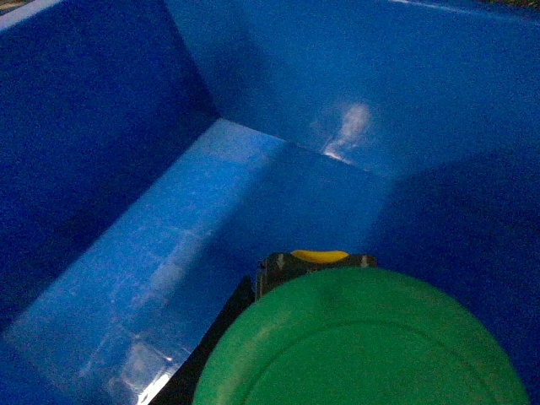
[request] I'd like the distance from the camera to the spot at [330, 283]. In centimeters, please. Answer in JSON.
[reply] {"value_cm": 7.6}
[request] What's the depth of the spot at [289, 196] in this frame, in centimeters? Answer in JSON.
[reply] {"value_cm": 34.5}
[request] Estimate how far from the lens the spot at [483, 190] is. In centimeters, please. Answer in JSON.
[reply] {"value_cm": 30.0}
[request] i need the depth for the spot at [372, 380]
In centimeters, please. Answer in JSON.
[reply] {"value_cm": 6.7}
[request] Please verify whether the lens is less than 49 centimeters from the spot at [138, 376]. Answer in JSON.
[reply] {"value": true}
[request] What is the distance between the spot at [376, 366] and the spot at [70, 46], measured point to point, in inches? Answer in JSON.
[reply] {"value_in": 13.4}
